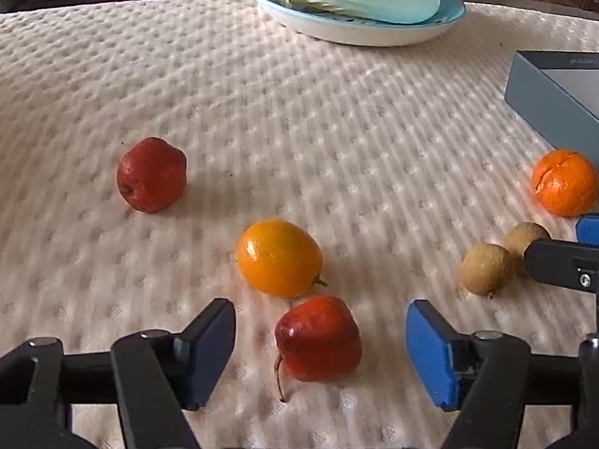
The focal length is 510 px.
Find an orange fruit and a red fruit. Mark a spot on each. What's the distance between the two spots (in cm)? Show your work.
Orange fruit: pixel (565, 182), depth: about 25.4 cm
Red fruit: pixel (152, 173), depth: about 23.2 cm
Offset in the image plane: about 21.4 cm
Depth offset = 25.4 - 23.2 = 2.2 cm
Total distance = sqrt(offset in the image plane^2 + depth offset^2) = sqrt(21.4^2 + 2.2^2) = 21.5 cm
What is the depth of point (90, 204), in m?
0.242
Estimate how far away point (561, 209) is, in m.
0.259
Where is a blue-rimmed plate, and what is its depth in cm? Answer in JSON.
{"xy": [328, 26], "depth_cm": 38.7}
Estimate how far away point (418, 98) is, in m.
0.360
